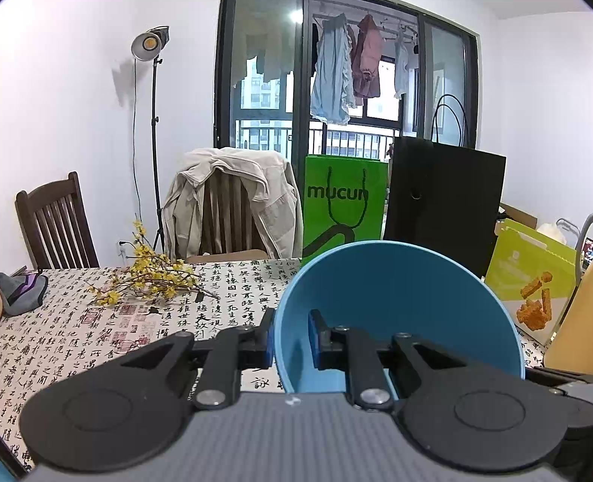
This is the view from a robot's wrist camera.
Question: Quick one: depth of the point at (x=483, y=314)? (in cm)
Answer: The camera is 15.7 centimeters from the point at (x=483, y=314).

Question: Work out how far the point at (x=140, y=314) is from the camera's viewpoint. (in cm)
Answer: About 49.1 centimeters.

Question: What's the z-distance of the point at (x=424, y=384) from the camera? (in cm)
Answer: I'd estimate 6.1 centimeters.

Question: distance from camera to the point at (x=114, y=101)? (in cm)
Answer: Estimated at 132.6 centimeters.

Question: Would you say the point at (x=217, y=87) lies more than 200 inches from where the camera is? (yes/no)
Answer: No.

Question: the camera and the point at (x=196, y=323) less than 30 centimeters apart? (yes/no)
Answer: No.

